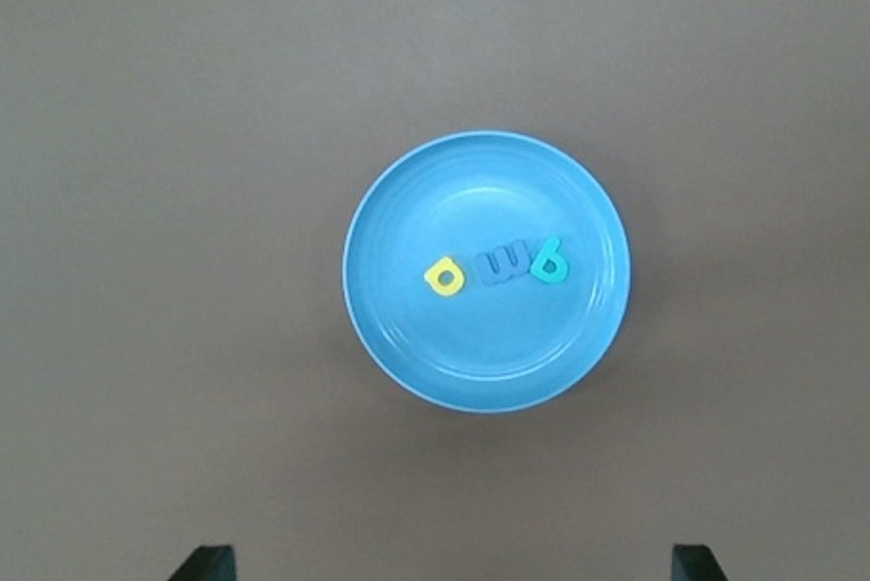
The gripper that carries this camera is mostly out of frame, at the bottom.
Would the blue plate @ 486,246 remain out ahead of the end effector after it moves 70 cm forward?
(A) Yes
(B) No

(B) No

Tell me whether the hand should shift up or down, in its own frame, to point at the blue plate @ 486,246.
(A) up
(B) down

(A) up

